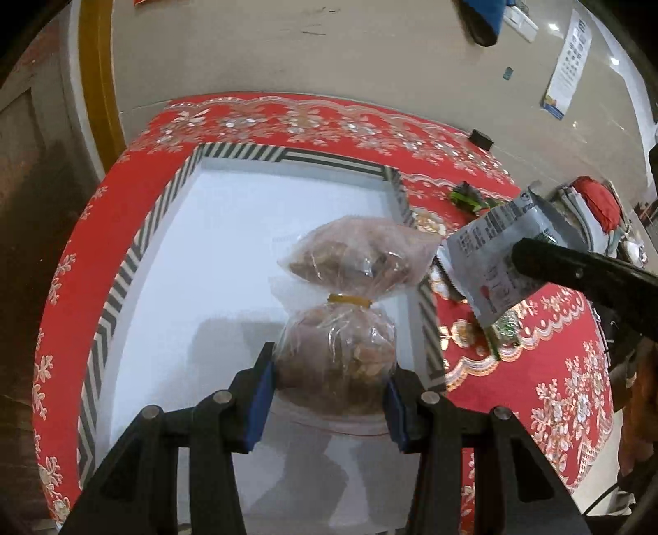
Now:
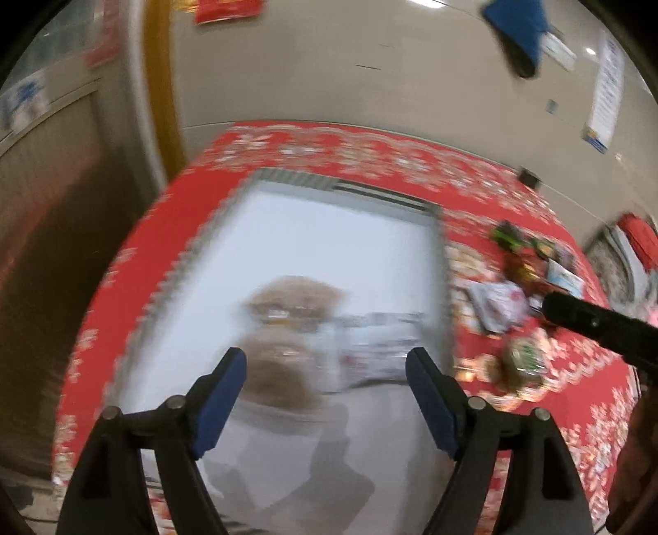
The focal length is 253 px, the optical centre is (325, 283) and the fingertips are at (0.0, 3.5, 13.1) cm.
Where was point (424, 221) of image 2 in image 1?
[379, 186]
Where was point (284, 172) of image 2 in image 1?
[228, 146]
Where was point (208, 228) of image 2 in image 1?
[153, 216]
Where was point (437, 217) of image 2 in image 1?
[392, 181]
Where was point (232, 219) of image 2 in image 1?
[177, 202]
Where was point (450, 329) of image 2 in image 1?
[419, 297]
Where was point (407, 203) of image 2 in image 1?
[360, 168]
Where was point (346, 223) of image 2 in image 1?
[297, 193]
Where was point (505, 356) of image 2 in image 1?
[478, 320]
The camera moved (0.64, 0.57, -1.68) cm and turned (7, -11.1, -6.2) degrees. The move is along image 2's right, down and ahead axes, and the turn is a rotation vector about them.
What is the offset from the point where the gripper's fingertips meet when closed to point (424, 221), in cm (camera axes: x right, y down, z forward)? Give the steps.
In image 1: (379, 186)
Lens distortion: too large to triangulate
Estimated depth ≈ 28.2 cm
Right of the camera ≈ 11.9 cm
Down from the camera ≈ -7.5 cm
From the fingertips = (right, down, depth) - fingertips = (11.9, -7.5, 28.2) - (0.0, 3.5, 13.1) = (11.9, -11.0, 15.1) cm
Would closing now pinch that exact spot? no
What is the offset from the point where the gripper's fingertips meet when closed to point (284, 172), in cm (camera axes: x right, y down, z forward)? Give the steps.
In image 1: (228, 146)
Lens distortion: too large to triangulate
Estimated depth ≈ 27.7 cm
Right of the camera ≈ -4.8 cm
Down from the camera ≈ -13.2 cm
From the fingertips = (right, down, depth) - fingertips = (-4.8, -13.2, 27.7) - (0.0, 3.5, 13.1) = (-4.8, -16.7, 14.6) cm
Would closing now pinch that exact spot? no
